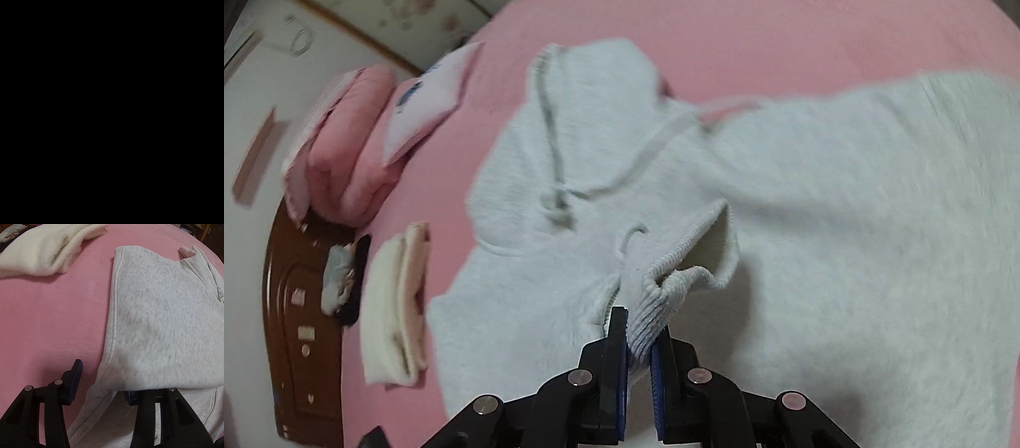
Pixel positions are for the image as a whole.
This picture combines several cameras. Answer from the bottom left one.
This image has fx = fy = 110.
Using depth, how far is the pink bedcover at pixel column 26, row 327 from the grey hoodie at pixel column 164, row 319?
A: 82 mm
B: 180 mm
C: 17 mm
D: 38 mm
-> B
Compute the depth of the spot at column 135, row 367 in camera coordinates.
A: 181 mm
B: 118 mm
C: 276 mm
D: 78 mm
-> D
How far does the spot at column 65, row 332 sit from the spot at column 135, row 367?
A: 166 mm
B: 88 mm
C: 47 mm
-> B
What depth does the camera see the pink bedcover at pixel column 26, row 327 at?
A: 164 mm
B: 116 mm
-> B
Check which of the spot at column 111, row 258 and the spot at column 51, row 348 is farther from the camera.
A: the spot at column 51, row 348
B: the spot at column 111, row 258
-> B
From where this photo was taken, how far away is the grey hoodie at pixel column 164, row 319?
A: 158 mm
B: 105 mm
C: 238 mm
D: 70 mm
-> B
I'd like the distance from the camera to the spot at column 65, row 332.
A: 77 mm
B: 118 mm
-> B
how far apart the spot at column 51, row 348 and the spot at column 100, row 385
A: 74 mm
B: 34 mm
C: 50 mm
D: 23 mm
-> A
